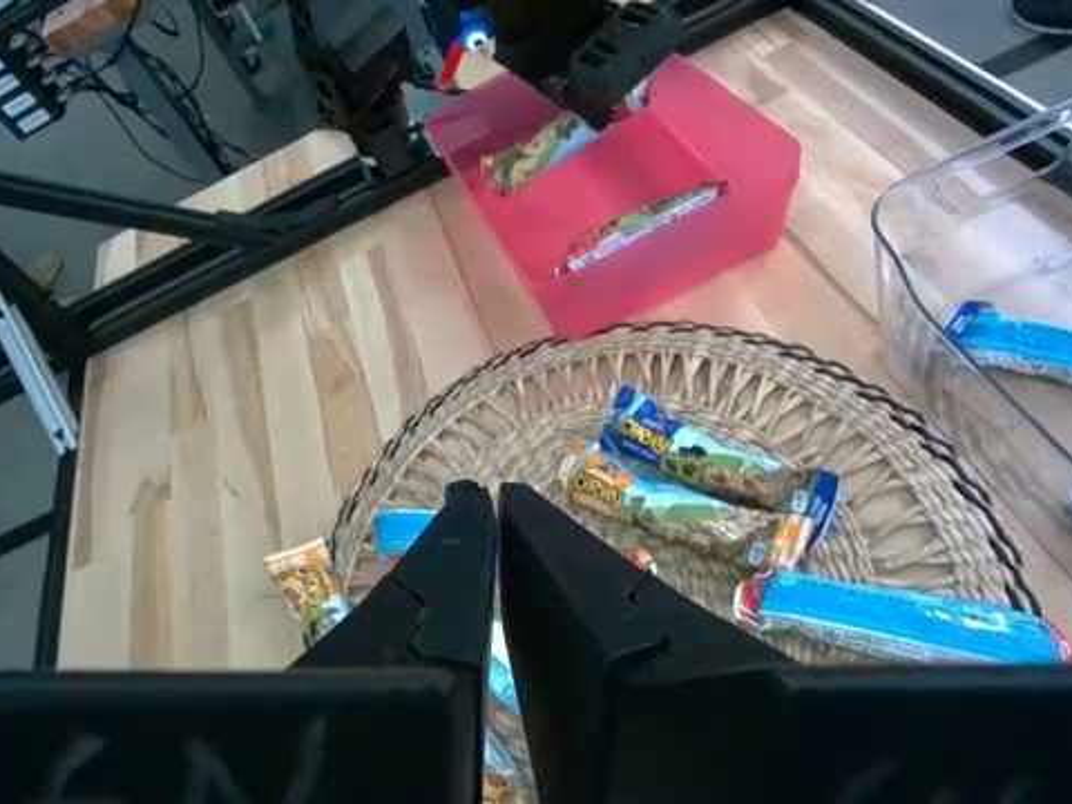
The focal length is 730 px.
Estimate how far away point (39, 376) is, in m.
0.652
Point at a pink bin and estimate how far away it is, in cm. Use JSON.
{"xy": [697, 141], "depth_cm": 55.2}
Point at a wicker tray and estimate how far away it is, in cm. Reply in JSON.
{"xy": [782, 400], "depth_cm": 41.5}
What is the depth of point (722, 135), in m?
0.513
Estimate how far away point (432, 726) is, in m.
0.034
